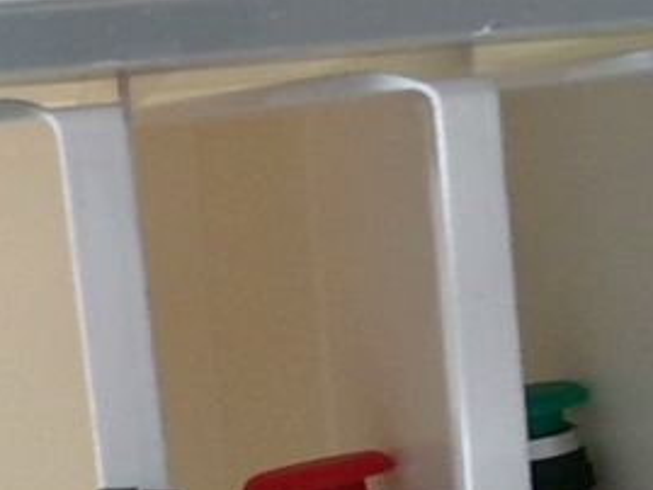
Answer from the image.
**distance camera the surface at x=103, y=195
Tell me briefly.**
It's about 6.0 inches away.

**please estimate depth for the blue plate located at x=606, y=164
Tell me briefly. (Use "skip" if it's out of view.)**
skip

**Between the button located at x=324, y=486 and the surface at x=207, y=86, what's the distance? Tell me briefly. (Use "skip" if it's out of view.)**
They're about 4.3 inches apart.

**Judging from the image, how far is the surface at x=105, y=190 from the surface at x=209, y=32? Tell me briefly.**
About 1.2 inches apart.

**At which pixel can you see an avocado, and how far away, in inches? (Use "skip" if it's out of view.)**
skip

